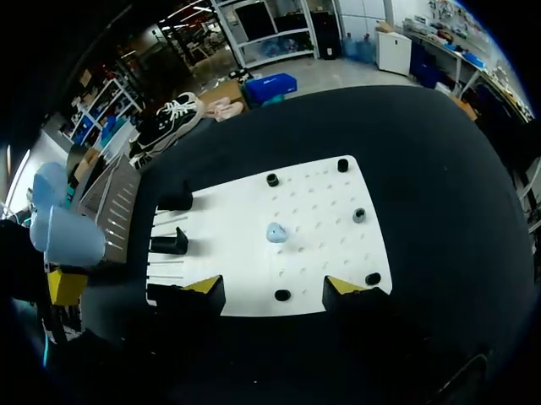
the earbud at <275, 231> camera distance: 0.141m
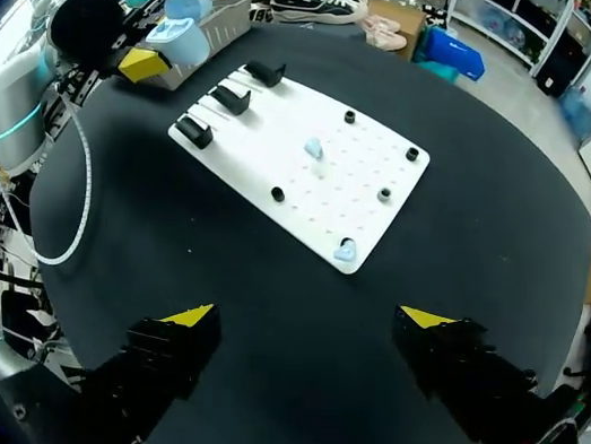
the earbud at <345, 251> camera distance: 0.174m
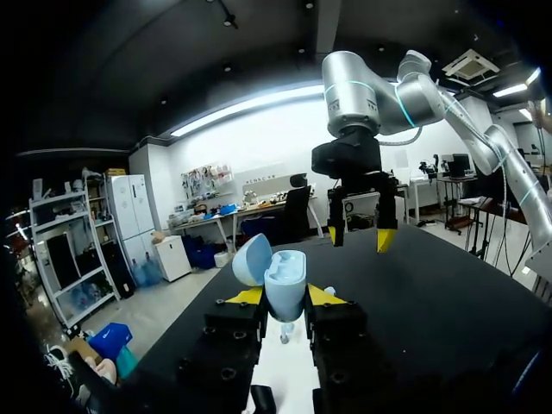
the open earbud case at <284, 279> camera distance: 0.098m
